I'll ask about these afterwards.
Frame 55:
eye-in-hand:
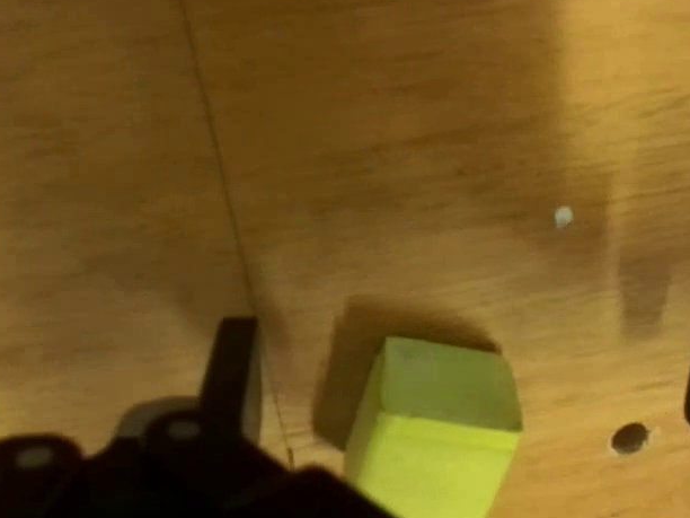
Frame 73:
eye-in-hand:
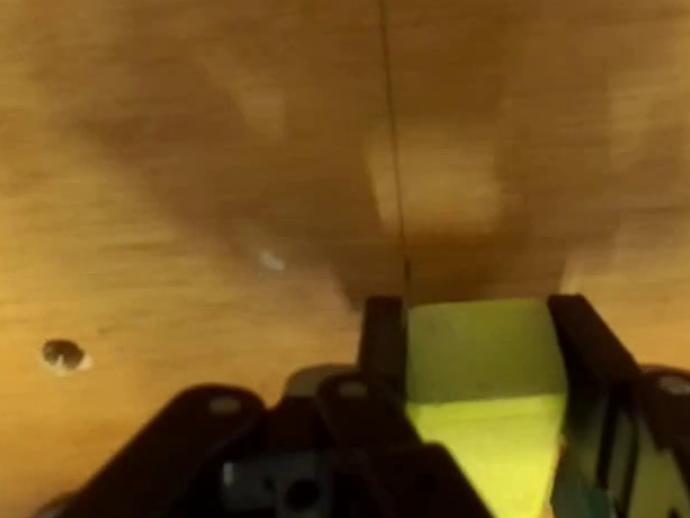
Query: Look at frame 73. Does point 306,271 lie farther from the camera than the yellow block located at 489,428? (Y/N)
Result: Y.
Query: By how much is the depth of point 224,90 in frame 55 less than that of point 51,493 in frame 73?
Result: 2.6 inches.
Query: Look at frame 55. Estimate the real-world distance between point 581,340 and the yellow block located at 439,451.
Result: Roughly 1.7 inches.
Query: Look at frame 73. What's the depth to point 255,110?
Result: Roughly 5.8 inches.
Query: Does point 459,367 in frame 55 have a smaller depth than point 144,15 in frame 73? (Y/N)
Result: N.
